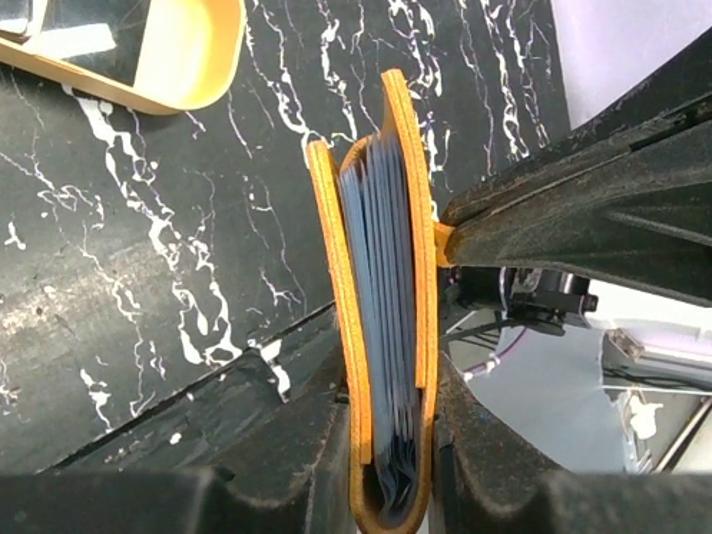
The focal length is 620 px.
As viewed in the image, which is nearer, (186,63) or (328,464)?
(328,464)

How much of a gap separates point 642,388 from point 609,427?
85 millimetres

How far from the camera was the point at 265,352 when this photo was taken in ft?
1.542

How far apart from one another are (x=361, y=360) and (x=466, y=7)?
565 mm

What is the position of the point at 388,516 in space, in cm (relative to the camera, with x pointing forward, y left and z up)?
(10.3, -0.6, -4.2)

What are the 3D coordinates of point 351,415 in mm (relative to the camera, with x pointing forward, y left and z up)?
(100, 1, -24)

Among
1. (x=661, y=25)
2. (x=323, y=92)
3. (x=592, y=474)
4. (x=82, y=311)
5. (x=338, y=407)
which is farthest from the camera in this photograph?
(x=661, y=25)

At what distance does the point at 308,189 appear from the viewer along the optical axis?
0.485 m

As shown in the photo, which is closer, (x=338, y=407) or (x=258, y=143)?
(x=338, y=407)

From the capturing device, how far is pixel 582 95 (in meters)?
0.728

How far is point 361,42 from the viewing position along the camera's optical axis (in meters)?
0.510

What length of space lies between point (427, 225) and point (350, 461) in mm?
40

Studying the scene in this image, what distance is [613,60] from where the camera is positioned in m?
0.691

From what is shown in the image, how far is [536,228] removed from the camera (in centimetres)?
13.8

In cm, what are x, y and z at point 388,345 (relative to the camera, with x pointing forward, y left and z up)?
(10.5, -0.6, -1.3)

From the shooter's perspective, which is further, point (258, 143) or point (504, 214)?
point (258, 143)

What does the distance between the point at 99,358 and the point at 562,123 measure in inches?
22.27

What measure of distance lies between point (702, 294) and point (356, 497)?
112 millimetres

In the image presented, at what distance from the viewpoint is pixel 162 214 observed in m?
0.411

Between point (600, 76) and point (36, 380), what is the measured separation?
2.128ft

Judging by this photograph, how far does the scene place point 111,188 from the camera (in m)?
0.389

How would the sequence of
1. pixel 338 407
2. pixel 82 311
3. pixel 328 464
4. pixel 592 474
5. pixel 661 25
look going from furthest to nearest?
pixel 661 25 > pixel 82 311 > pixel 338 407 > pixel 328 464 > pixel 592 474

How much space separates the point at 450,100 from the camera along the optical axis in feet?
1.923
